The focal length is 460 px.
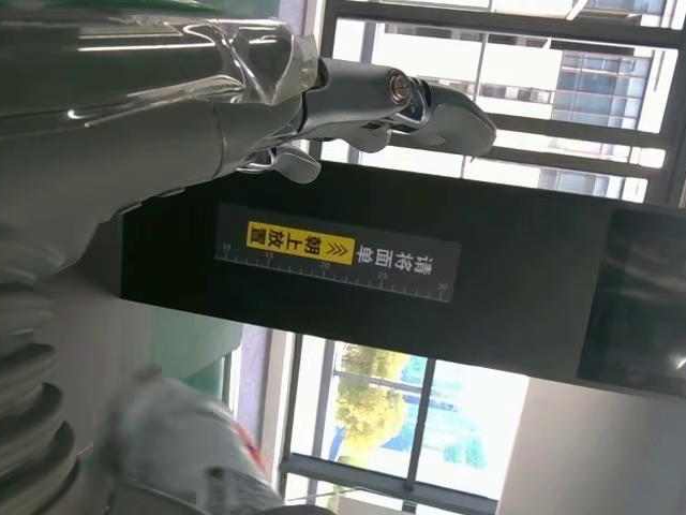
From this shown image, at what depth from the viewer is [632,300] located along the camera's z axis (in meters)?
0.331

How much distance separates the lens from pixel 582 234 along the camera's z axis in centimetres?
33.5

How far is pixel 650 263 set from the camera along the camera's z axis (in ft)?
1.071

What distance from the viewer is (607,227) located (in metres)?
0.333
